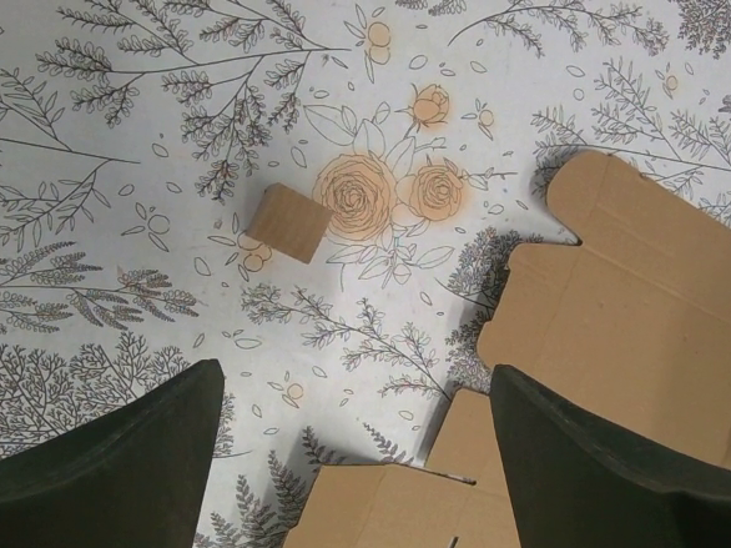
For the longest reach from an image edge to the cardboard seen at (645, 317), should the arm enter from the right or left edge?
left

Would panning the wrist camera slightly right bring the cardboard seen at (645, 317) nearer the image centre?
yes

